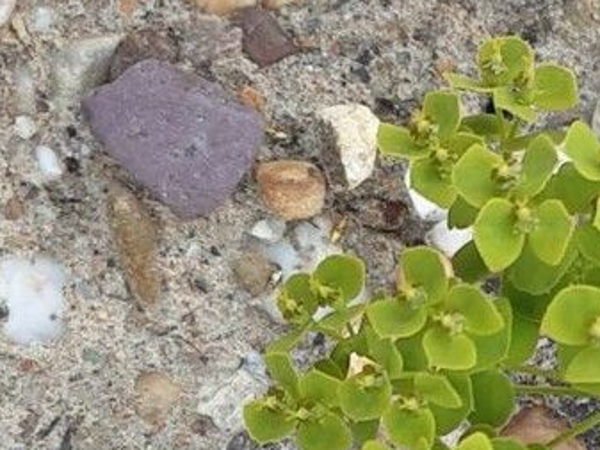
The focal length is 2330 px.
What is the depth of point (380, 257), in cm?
53.8
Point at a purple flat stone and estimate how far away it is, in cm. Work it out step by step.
Position in the image: (175, 134)
Endpoints: (97, 89), (243, 176)
Span in pixels = √((243 − 97)² + (176 − 89)²) = 170 px
Actual span ≈ 3.8 cm
Depth = focal length × actual span / span in pixels = 2330 × 3.8 / 170 = 52.1 cm
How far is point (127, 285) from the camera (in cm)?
52.1
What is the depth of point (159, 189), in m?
0.518
